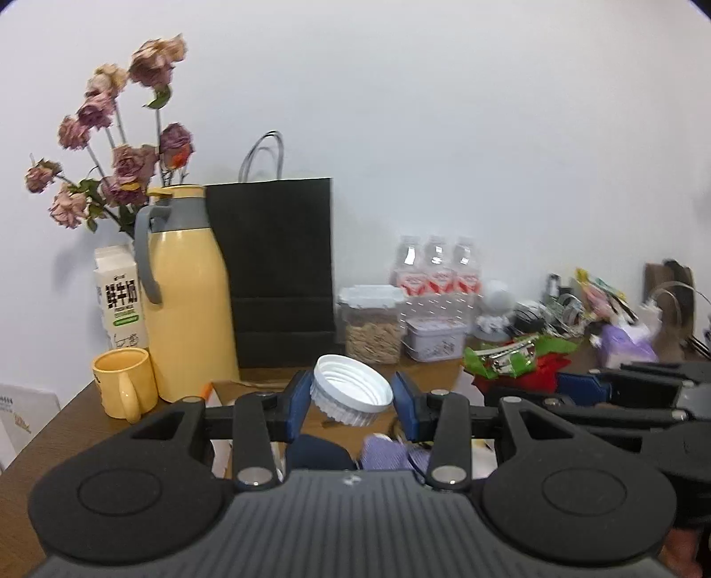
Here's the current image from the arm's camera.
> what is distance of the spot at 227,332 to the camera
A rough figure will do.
0.47 meters
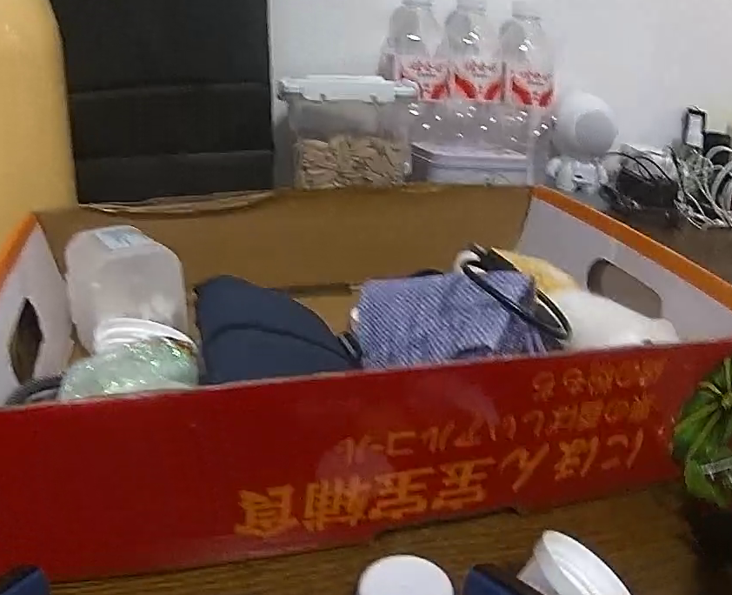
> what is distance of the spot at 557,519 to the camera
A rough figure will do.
0.23 meters
